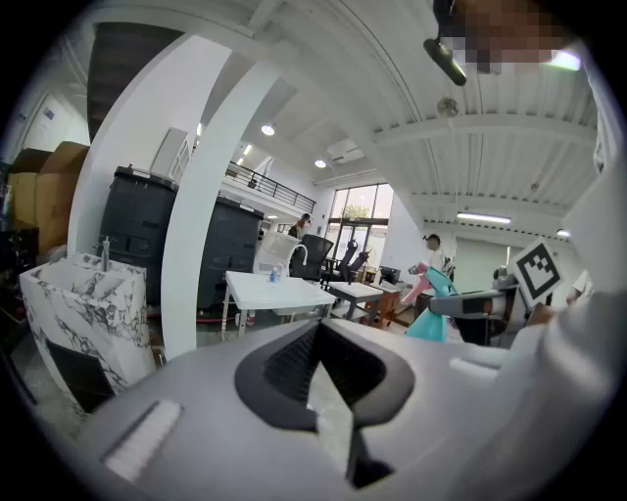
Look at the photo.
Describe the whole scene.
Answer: A fisheye view shows a bright, white indoor workspace with a high ceiling, tables, chairs and large dark bins. A few people are in the background, and an upper level with a railing is visible. A grey device fills the foreground, and a black-and-white square marker is on the right.
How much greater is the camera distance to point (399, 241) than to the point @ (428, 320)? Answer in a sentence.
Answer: The difference in camera distance, point (399, 241) minus the point @ (428, 320), is 4.68 m.
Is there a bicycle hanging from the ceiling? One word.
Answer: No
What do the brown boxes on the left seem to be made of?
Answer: They seem to be made of cardboard.
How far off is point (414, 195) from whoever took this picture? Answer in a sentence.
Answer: The depth of point (414, 195) is 2.94 m.
